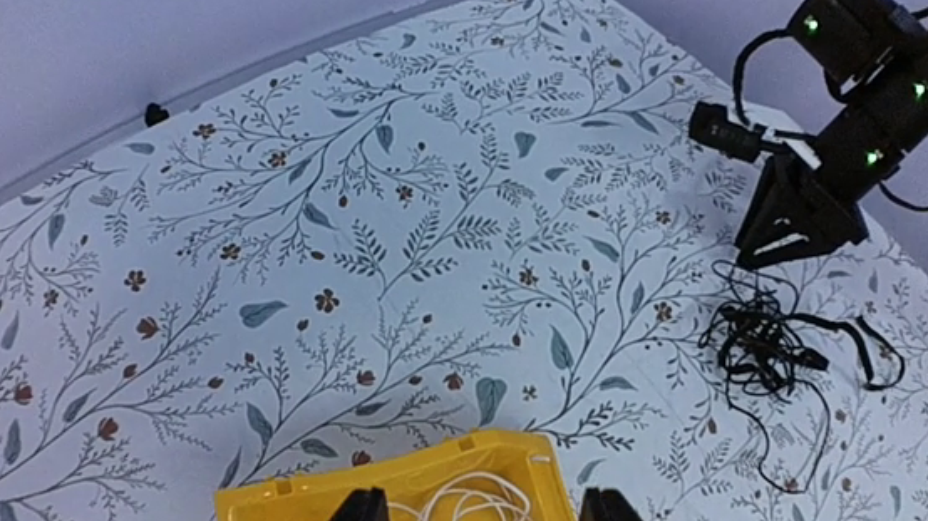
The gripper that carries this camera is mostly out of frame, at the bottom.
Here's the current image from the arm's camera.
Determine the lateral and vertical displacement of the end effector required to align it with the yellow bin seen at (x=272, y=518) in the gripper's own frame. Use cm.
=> 10.2 cm left, then 14.2 cm down.
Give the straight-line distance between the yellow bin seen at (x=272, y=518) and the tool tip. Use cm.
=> 19.7 cm.
